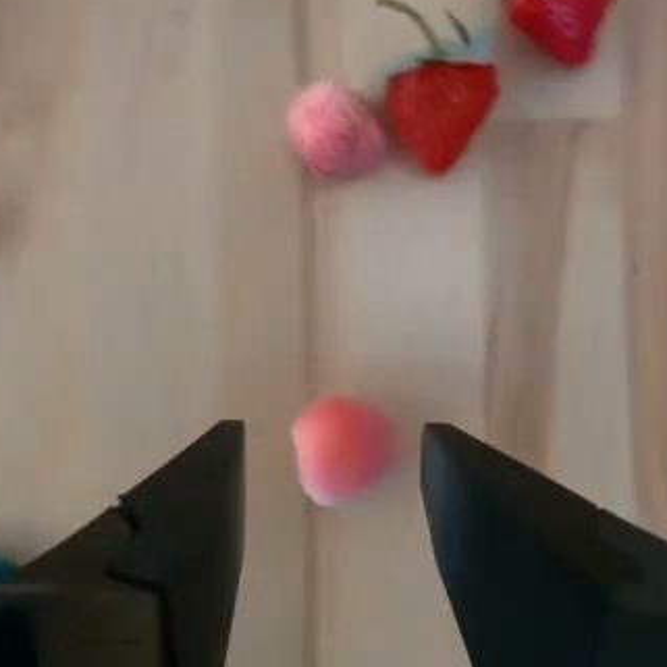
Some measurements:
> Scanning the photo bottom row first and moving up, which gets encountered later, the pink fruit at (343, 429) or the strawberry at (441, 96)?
The strawberry.
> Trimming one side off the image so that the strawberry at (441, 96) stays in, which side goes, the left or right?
Left.
